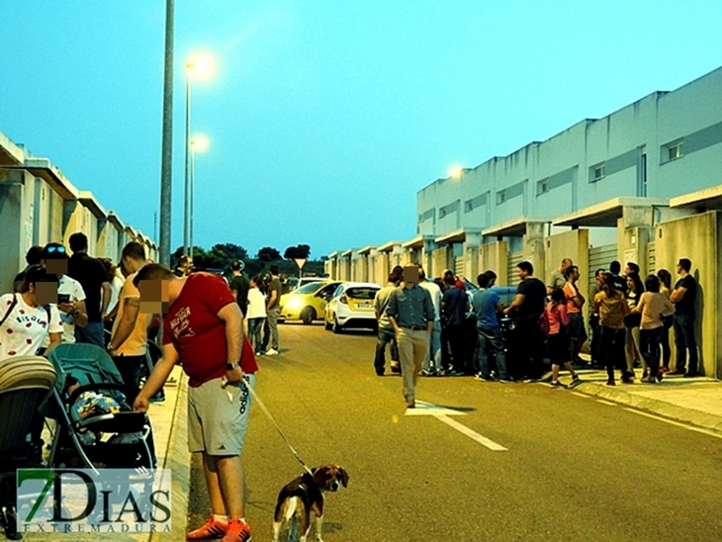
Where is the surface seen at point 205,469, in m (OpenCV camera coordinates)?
(-1.03, 1.32, 6.48)

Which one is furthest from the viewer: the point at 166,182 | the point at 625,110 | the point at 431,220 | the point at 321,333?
the point at 431,220

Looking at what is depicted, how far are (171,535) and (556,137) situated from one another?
37.9 metres

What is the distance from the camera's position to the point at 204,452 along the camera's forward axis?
6.37m

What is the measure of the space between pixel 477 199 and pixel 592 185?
53.7ft

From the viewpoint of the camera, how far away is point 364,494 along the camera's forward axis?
8.10 metres

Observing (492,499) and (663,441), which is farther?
(663,441)

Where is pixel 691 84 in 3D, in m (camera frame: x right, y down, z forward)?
(10.60, -5.98, 31.28)

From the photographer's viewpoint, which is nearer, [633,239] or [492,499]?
[492,499]

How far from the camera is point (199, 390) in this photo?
247 inches

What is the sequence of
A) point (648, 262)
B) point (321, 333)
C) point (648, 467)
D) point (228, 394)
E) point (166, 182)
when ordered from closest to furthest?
1. point (228, 394)
2. point (648, 467)
3. point (166, 182)
4. point (648, 262)
5. point (321, 333)

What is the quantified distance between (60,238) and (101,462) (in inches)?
474

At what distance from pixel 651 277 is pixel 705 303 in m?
1.50

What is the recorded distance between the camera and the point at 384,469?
9102 millimetres

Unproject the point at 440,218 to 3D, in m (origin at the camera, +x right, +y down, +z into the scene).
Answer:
(5.19, -3.45, 63.56)

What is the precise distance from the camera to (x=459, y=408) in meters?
13.3

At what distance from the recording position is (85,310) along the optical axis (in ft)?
31.8

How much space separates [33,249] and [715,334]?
11.4m

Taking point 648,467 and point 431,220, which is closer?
point 648,467

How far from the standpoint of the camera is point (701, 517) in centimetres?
737

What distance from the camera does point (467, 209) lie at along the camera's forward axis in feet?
187

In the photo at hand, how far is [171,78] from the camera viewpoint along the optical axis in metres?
17.2

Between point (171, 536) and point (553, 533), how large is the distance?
265 centimetres
